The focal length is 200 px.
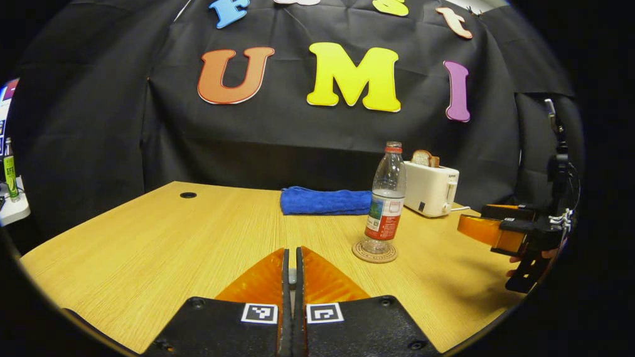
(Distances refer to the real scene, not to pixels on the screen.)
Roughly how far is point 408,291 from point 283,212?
0.35m

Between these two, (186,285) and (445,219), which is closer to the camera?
(186,285)

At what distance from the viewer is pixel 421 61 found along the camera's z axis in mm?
592

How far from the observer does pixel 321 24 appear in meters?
0.59

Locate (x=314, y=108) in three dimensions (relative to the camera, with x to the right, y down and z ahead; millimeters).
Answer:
(-8, -268, 639)

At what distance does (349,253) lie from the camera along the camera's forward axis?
32.9 cm

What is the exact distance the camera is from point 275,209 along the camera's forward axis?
50.9cm

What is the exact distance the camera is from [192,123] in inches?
24.04

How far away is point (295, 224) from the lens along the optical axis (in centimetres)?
42.9

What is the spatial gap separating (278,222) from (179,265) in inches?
9.69

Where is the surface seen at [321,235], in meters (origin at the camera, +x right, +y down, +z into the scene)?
(0.010, 0.133, 0.392)

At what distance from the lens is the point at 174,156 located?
0.64 meters

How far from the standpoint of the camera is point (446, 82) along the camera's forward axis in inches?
23.60

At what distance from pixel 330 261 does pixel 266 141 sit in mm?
494

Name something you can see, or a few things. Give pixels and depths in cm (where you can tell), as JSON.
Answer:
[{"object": "water bottle", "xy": [385, 202]}, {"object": "table", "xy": [159, 239], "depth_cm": 25.0}, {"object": "coaster", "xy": [374, 252], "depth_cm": 32.5}]

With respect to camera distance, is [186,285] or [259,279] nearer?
[259,279]

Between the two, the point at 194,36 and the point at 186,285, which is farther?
the point at 194,36

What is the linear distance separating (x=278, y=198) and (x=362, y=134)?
36.6cm
